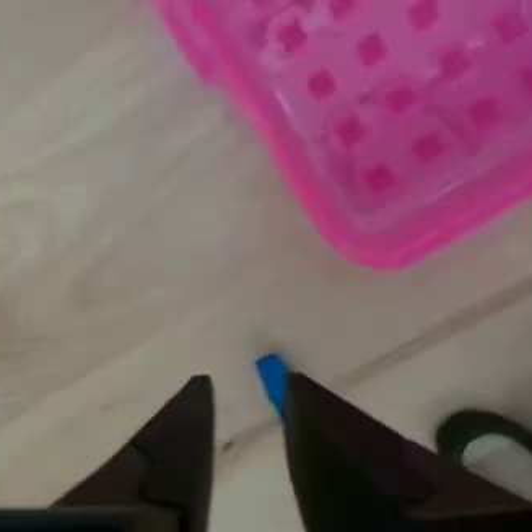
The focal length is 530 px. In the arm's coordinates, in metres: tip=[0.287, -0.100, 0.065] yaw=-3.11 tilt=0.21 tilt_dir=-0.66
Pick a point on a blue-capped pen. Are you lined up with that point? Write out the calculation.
Blue-capped pen: pixel (270, 386)
Spot straight below the gripper: (261, 304)
Offset right in the image ≈ 0.004 m
Offset up in the image ≈ -0.029 m
Image right, in the arm's axes = (cos(yaw), sin(yaw)) = (cos(-3.11), sin(-3.11)) = (-1.000, -0.032)
Image up, in the arm's axes = (-sin(yaw), cos(yaw)) = (0.032, -1.000)
Move = offset right * image right + offset up * image up = 0.004 * (-1.000, -0.032) + (-0.029) * (0.032, -1.000) = (-0.005, 0.029) m
Target = tip + move = (0.287, -0.100) + (-0.005, 0.029) = (0.282, -0.071) m
Distance to move = sqrt((-0.005)^2 + 0.029^2) = 0.029 m
Lined up (within 0.02 m)? 0.029 >= 0.02, so no
